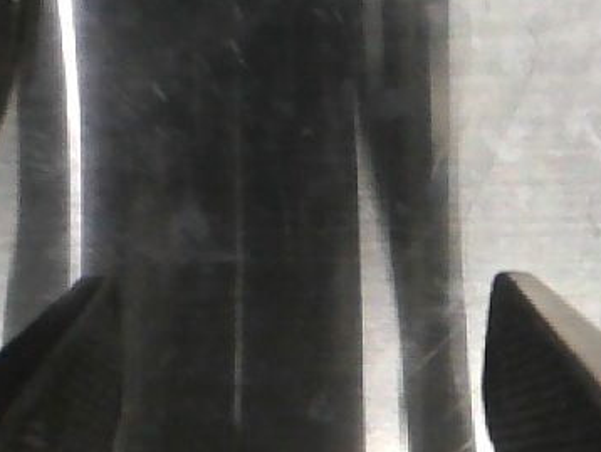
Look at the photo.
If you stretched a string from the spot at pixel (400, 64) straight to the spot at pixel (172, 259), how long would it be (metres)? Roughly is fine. roughly 0.06 metres
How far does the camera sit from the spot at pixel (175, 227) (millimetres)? roughly 177 millimetres
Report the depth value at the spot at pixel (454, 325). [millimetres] roughly 182 millimetres
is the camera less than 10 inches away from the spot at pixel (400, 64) yes
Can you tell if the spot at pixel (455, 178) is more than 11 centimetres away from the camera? yes
